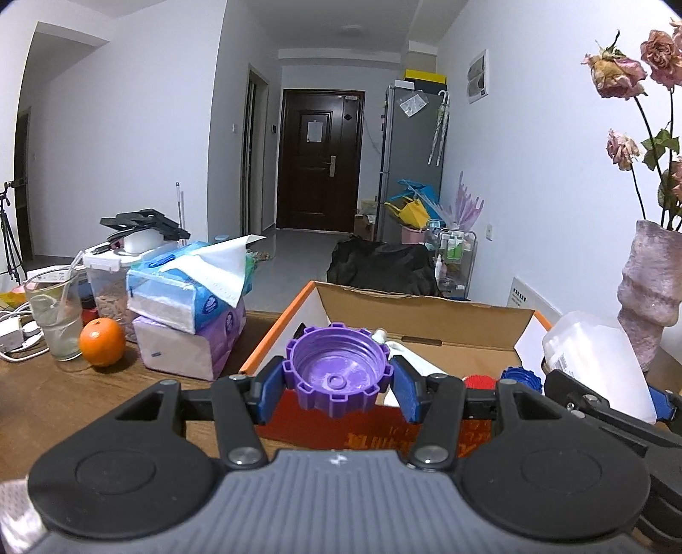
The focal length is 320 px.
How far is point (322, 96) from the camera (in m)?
3.98
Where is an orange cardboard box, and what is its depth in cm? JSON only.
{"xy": [426, 307], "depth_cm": 42.3}
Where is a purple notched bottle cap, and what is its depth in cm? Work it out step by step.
Pixel: (337, 369)
Edge pixels: (286, 382), (387, 355)
Span in pixels = √((387 − 286)² + (382 − 355)²) = 105 px
Actual span ≈ 4.8 cm
Depth = focal length × actual span / span in pixels = 320 × 4.8 / 105 = 14.6 cm
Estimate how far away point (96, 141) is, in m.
2.15
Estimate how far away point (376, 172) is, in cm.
437.2
